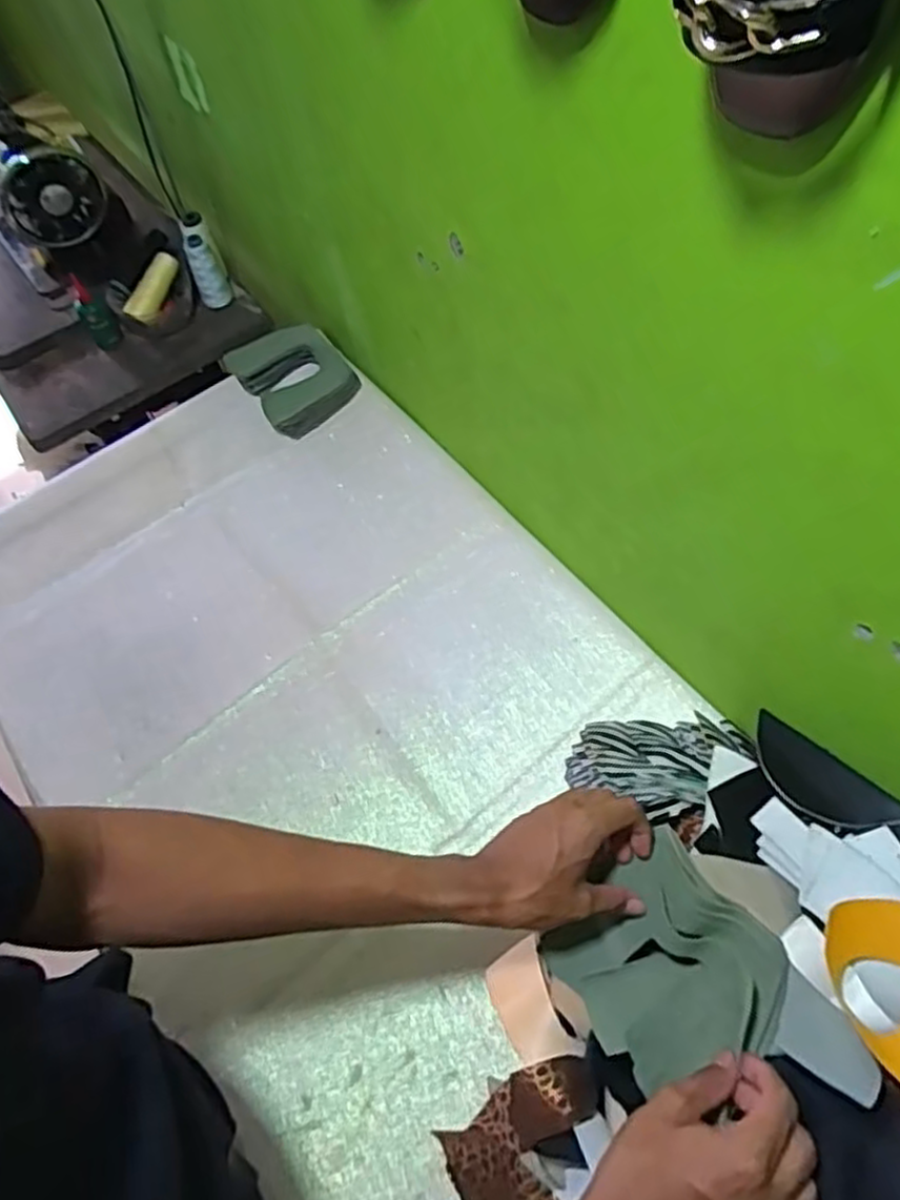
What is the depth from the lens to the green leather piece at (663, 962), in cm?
52.4
